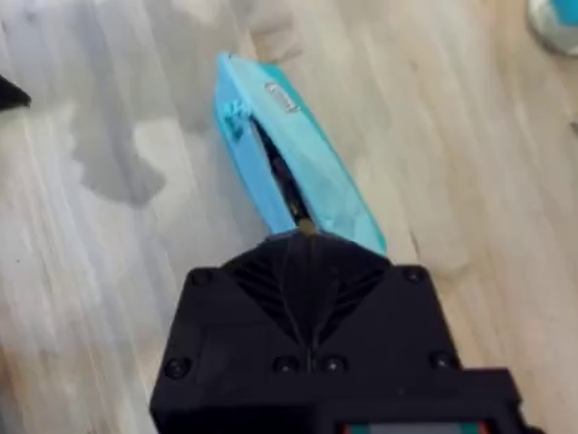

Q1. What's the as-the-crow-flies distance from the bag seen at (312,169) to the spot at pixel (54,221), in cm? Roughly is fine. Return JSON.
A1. {"answer_cm": 25}

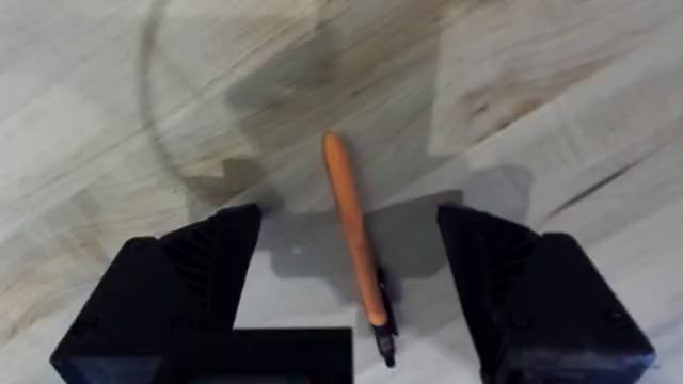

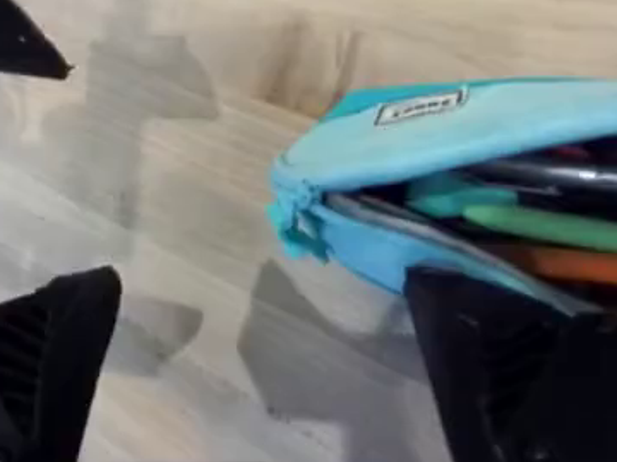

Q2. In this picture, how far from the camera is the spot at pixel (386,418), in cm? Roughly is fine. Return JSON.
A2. {"answer_cm": 28}

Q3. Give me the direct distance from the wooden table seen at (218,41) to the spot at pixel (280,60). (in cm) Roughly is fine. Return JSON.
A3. {"answer_cm": 4}

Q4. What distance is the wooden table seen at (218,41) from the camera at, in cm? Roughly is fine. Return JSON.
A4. {"answer_cm": 32}

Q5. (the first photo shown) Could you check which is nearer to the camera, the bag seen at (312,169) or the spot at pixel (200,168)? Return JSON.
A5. {"answer": "bag seen at (312,169)"}

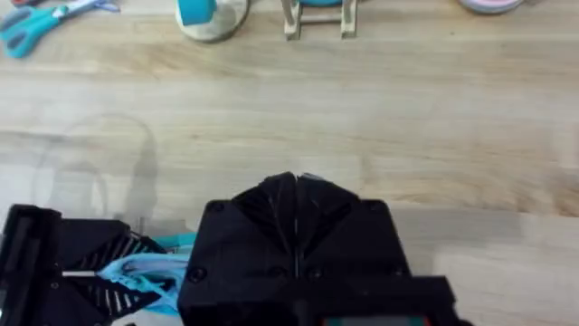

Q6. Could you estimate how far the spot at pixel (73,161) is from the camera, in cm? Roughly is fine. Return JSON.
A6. {"answer_cm": 43}

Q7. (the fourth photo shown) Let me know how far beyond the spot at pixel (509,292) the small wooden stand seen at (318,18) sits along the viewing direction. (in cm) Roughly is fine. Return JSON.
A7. {"answer_cm": 10}

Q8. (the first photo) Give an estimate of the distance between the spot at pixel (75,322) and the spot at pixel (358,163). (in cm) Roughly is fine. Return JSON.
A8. {"answer_cm": 30}

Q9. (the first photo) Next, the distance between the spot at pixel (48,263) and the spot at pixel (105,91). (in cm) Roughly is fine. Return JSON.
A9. {"answer_cm": 17}

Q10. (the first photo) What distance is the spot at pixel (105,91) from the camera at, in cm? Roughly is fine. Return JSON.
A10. {"answer_cm": 43}

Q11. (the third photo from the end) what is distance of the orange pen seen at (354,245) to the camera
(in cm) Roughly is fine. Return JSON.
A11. {"answer_cm": 21}

